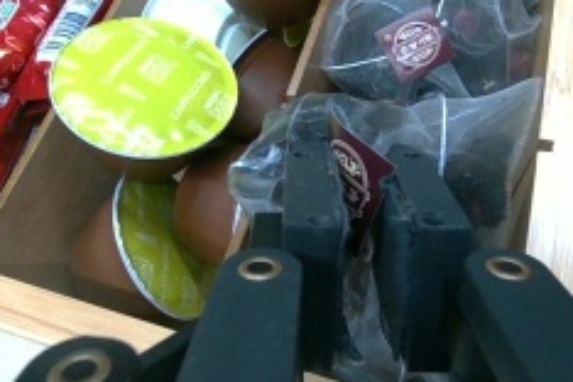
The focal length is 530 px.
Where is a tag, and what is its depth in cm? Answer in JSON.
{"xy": [412, 40], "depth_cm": 17.5}
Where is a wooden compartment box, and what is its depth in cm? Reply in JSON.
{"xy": [6, 287], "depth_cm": 13.5}
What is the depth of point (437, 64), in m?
0.175
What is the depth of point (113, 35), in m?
0.163
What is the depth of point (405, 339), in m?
0.080
